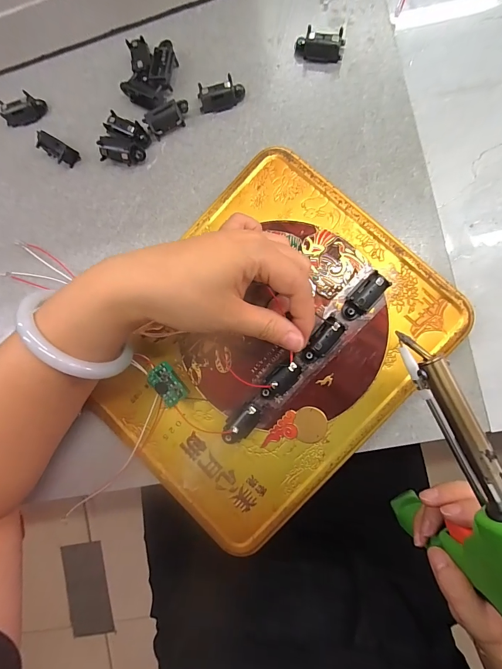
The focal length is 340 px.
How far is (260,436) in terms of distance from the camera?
0.24 m

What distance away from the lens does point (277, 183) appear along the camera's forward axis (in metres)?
0.25

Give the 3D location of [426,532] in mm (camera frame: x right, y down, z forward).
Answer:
(124, 140, 241)

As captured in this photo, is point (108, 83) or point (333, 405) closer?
point (333, 405)

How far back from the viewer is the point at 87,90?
27.7 centimetres

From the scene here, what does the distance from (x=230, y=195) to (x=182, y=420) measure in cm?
16.7

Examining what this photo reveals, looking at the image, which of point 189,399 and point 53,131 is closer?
point 189,399

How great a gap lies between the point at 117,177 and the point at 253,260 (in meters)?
0.17

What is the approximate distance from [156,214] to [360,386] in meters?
0.20

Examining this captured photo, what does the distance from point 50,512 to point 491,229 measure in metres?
1.34

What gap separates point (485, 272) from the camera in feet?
0.79

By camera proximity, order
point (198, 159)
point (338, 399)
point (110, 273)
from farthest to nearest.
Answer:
point (198, 159) > point (338, 399) > point (110, 273)

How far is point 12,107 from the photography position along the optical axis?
0.28 m

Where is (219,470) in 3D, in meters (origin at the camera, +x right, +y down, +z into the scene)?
(-0.022, 0.095, 0.238)

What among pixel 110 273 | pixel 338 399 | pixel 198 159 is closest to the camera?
pixel 110 273

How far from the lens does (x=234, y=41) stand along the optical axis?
26.8cm

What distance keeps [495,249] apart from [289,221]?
14.7cm

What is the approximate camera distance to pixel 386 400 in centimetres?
22.9

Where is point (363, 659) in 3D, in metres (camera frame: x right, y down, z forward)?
(0.084, 0.243, 0.254)

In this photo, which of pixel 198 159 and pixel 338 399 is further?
pixel 198 159

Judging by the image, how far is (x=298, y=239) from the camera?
0.790 ft

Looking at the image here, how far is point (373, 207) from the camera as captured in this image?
0.25 meters

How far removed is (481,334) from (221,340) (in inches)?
7.18
